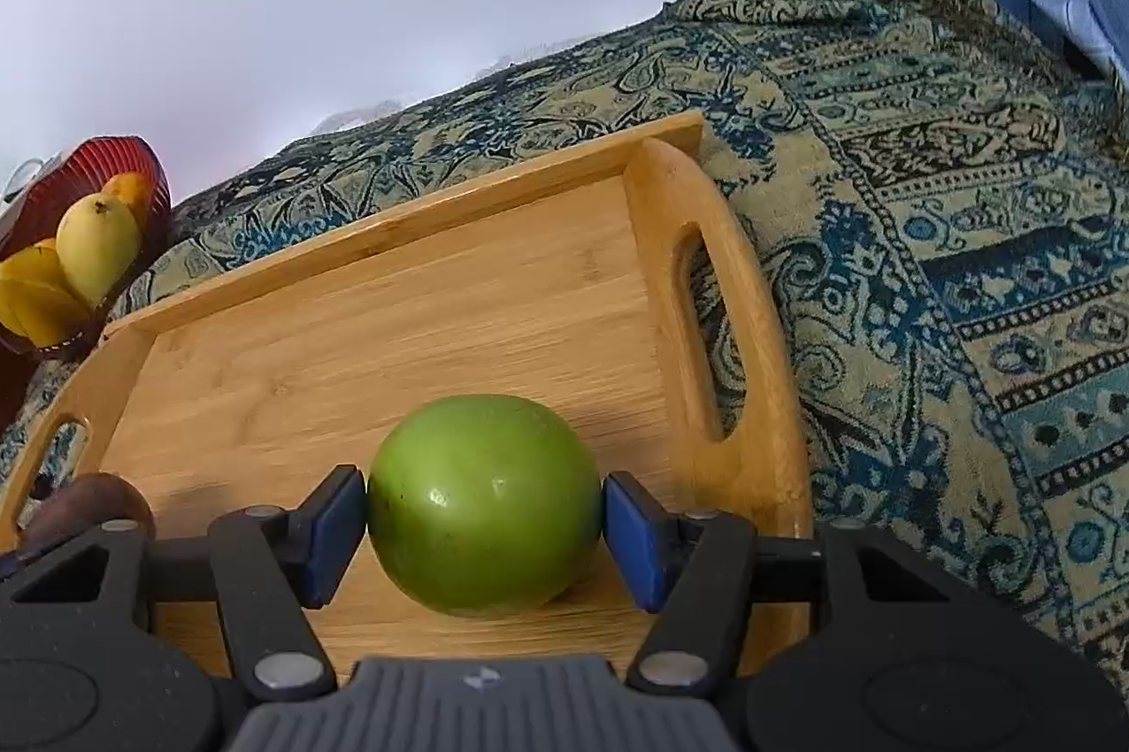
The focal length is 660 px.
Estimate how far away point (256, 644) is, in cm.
6.1
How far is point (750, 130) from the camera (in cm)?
30.0
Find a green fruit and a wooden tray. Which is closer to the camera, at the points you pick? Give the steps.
Green fruit: at (484, 490), depth ≈ 12.5 cm
Wooden tray: at (538, 279), depth ≈ 27.0 cm
Comparison: 12.5 < 27.0
Answer: green fruit
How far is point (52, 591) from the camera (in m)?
0.068
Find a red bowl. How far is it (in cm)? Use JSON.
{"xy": [101, 158], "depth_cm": 54.1}
